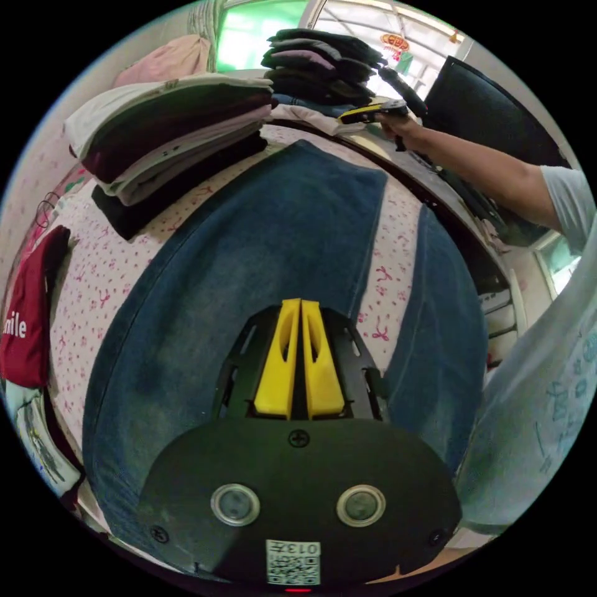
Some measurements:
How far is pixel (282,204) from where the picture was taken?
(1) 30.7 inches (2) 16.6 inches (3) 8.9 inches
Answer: 3
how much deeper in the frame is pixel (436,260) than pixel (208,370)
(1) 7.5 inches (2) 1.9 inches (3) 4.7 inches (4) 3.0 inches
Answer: 3
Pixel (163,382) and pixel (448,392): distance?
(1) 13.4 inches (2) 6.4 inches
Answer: 1
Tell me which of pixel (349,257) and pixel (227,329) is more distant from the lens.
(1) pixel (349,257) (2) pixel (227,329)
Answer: 1
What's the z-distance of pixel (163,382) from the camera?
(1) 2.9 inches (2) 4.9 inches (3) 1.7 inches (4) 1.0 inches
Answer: 2
